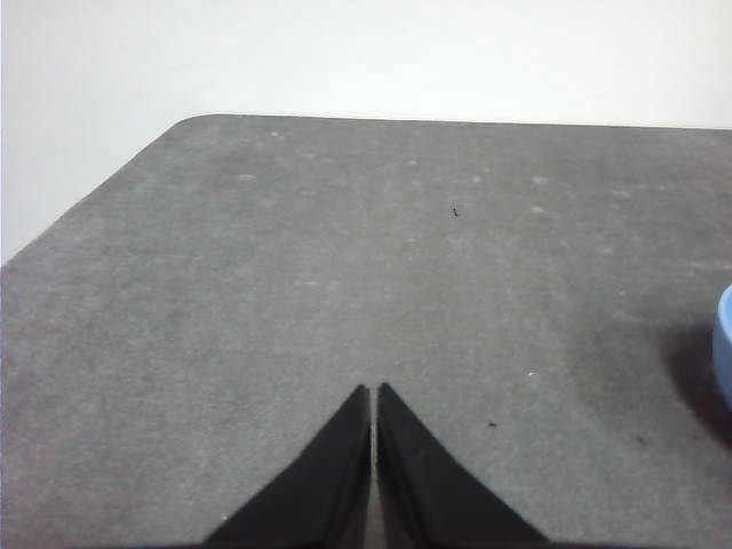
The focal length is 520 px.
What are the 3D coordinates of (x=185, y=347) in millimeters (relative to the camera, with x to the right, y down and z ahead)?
(-112, 43, 308)

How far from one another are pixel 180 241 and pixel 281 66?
34.2cm

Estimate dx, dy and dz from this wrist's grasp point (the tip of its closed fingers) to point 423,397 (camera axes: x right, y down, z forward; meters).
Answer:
(0.025, 0.036, 0.156)

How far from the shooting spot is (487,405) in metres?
0.276

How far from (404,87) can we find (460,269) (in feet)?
1.188

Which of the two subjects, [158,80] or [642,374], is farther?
[158,80]

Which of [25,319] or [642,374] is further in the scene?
[25,319]

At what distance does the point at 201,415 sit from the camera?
26.5 centimetres

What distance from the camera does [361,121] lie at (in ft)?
2.233

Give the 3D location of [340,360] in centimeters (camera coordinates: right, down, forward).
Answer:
(-2.0, 5.0, 30.1)

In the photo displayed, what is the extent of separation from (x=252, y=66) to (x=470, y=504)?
2.209ft

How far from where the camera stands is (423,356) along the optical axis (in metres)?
0.306

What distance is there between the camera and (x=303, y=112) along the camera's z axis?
26.82 inches

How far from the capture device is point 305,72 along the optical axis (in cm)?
65.7

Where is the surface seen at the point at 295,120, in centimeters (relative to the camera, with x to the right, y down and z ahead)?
(-10.3, -20.2, 68.0)

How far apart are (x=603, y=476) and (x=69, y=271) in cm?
36.0

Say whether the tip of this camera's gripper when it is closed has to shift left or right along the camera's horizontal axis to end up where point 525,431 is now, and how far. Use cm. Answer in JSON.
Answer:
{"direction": "right", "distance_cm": 7.5}

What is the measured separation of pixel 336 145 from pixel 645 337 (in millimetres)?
399

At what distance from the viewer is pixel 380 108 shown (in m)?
0.675

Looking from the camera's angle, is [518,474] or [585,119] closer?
[518,474]

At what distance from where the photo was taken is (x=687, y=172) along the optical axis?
55.9 cm

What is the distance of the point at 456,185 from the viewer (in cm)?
51.7

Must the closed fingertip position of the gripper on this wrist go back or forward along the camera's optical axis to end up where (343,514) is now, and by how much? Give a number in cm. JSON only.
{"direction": "back", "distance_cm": 4.1}

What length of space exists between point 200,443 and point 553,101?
59.9 cm

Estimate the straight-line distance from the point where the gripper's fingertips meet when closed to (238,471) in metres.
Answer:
0.145

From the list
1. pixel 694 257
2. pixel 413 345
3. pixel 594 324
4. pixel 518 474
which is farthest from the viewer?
pixel 694 257

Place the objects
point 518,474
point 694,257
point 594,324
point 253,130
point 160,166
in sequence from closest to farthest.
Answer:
point 518,474, point 594,324, point 694,257, point 160,166, point 253,130
